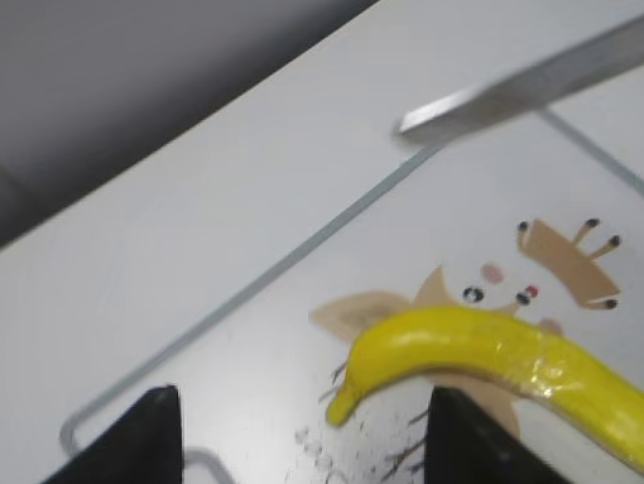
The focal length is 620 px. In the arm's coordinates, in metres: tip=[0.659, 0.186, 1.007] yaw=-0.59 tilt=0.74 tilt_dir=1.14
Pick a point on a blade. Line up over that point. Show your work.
Blade: pixel (541, 80)
Going straight down, the gripper lands at: (353, 478)
Error right in the picture ~ 0.130 m
Error up in the picture ~ 0.257 m
Picture right, in the arm's axes = (cos(yaw), sin(yaw)) = (cos(-0.59), sin(-0.59)) = (0.831, -0.556)
Picture up, in the arm's axes = (-sin(yaw), cos(yaw)) = (0.556, 0.831)
Move = error right * picture right + error up * picture up = 0.130 * (0.831, -0.556) + 0.257 * (0.556, 0.831) = (0.251, 0.141) m
Goal = tip + move = (0.659, 0.186) + (0.251, 0.141) = (0.910, 0.327) m
Distance to move = sqrt(0.251**2 + 0.141**2) = 0.288 m
Lined up already (within 0.02 m)? 0.288 >= 0.02, so no
